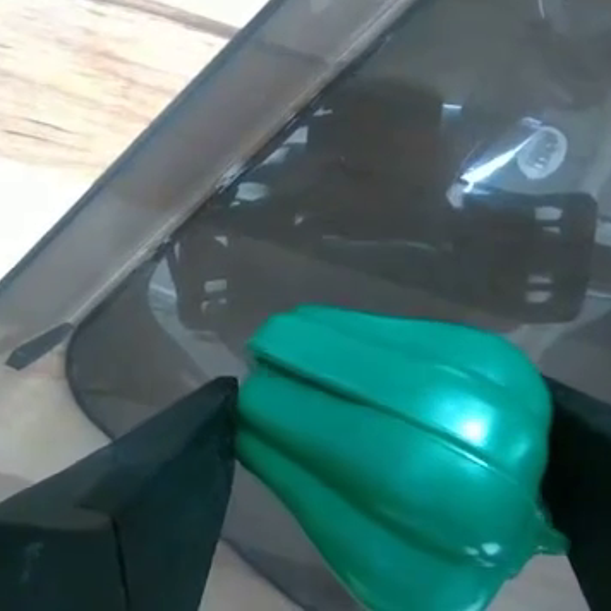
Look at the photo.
How far away is the green toy pepper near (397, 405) from the hand's fingertips?
2.6 cm
